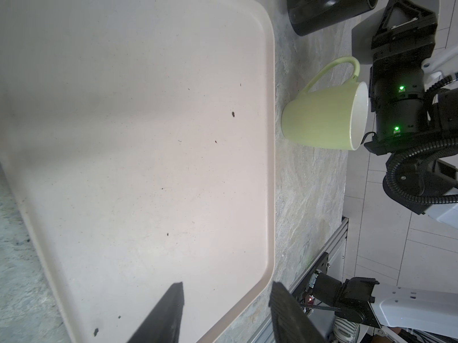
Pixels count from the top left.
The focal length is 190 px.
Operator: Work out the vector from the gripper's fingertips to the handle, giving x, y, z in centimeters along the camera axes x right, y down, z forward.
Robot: (14.2, -20.4, 19.2)
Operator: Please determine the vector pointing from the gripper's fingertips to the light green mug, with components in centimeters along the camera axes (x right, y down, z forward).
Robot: (13.2, -12.9, 16.6)
